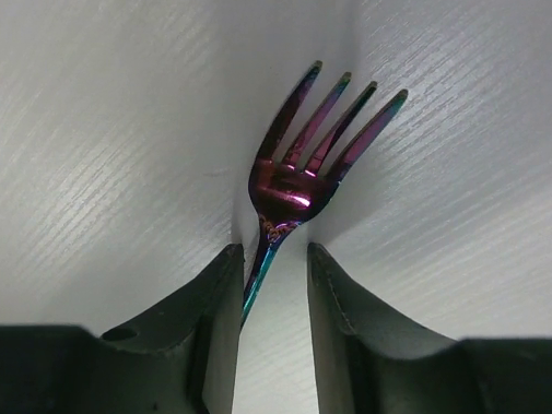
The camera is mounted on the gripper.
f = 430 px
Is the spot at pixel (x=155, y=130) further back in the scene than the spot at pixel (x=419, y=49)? Yes
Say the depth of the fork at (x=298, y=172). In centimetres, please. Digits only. 12.3
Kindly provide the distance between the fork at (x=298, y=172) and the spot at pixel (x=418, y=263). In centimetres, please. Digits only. 5.6
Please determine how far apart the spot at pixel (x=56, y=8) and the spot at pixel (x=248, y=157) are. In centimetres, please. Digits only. 6.2
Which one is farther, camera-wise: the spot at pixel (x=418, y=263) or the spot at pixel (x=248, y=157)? spot at pixel (x=418, y=263)
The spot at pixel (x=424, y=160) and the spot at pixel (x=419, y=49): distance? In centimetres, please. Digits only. 3.2
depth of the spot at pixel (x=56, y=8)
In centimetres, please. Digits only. 10.2
